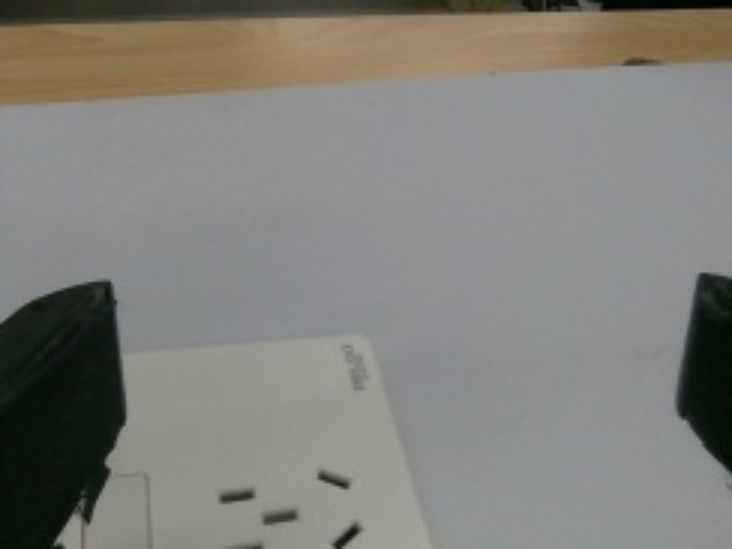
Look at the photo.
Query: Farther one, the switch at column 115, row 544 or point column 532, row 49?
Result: That's point column 532, row 49.
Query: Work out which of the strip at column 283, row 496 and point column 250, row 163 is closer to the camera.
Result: I'd say the strip at column 283, row 496.
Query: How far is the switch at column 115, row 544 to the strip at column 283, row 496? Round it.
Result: Around 4 centimeters, point to point.
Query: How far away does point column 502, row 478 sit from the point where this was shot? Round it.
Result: Depth: 20 centimeters.
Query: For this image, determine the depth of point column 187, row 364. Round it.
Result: Roughly 17 centimeters.
